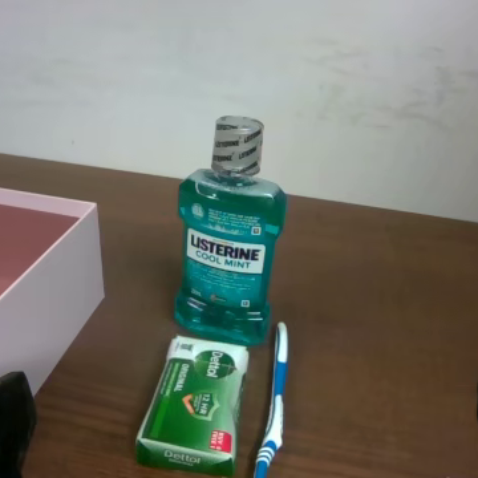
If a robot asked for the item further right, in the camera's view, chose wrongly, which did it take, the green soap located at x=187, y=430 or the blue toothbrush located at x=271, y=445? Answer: the green soap
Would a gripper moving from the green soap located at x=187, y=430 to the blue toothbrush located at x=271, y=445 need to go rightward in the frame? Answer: yes
